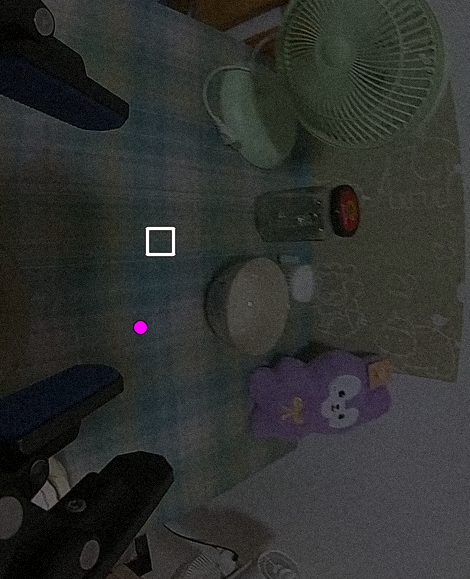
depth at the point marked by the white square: 45.7 cm
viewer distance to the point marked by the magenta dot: 44.5 cm
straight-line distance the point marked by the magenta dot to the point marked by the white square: 10.4 cm
